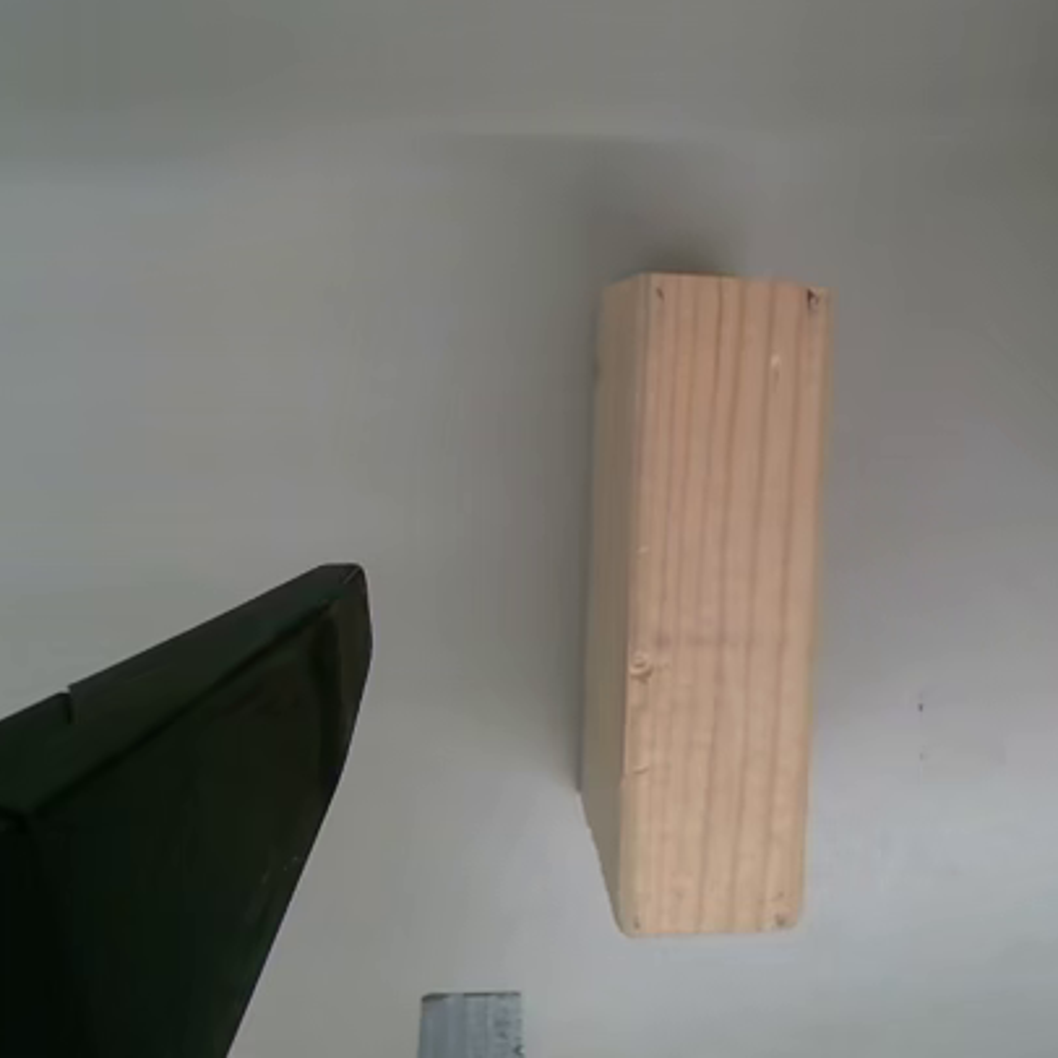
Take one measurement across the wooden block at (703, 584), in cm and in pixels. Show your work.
True size ≈ 12.2 cm
Edge pixels: (690, 931), (715, 277)
Size in the image = √((715 - 690)² + (931 - 277)²) = 654 px
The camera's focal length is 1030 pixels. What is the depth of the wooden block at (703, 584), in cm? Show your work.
Distance = focal length · true size / size in the image = 1030 · 12.2 / 654 = 19.2 cm
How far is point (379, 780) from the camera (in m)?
0.24
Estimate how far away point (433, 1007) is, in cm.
24.9
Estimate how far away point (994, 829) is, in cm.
27.2
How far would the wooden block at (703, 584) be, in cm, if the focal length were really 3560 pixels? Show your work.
Distance = focal length · true size / size in the image = 3560 · 12.2 / 654 = 66.4 cm
